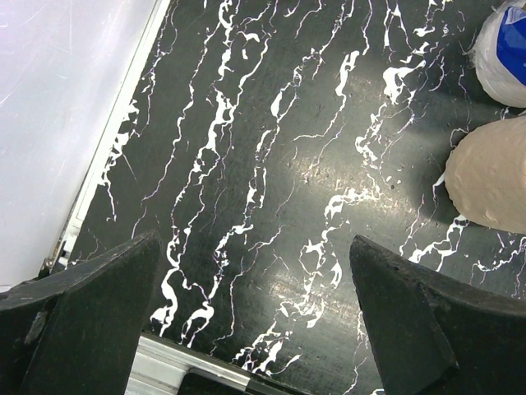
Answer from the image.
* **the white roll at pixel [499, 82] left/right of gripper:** right
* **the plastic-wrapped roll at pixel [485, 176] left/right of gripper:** right
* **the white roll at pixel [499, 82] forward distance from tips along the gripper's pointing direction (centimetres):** 21
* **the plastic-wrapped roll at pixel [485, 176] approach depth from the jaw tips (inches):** 5
